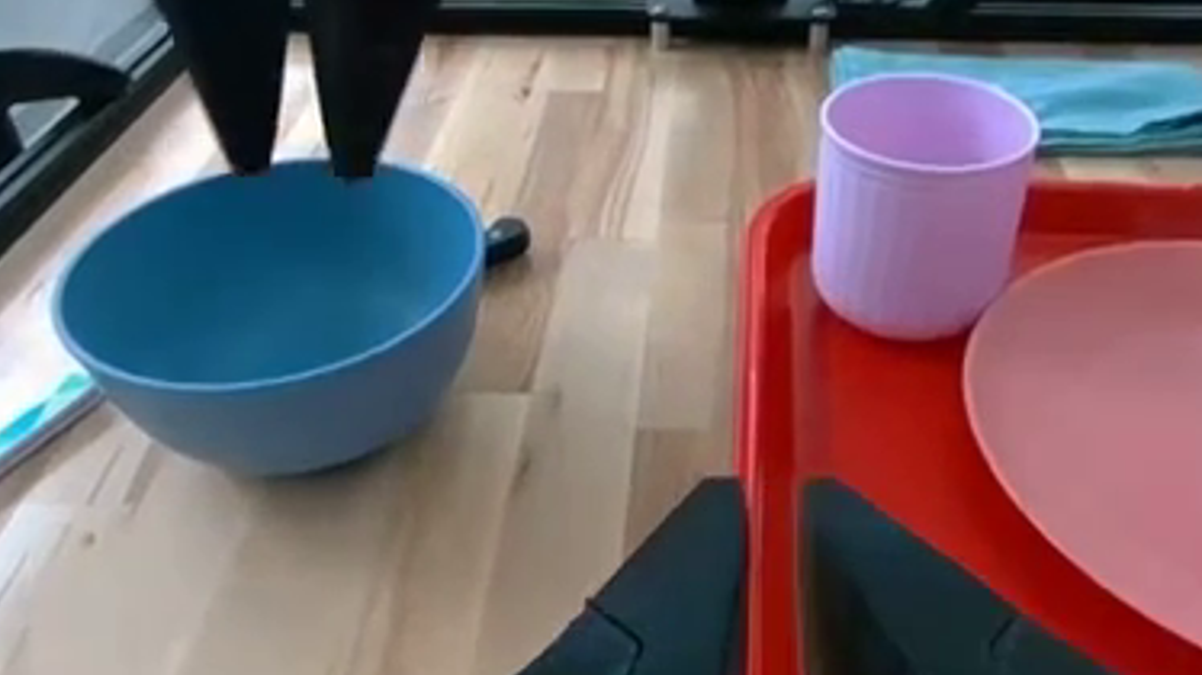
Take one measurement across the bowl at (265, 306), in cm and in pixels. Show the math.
Real size ≈ 14.2 cm
Edges: (56, 318), (474, 318)
Apparent size = 474 - 56 = 418 px
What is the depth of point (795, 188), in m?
0.511
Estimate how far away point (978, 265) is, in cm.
42.6
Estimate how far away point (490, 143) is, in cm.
60.8
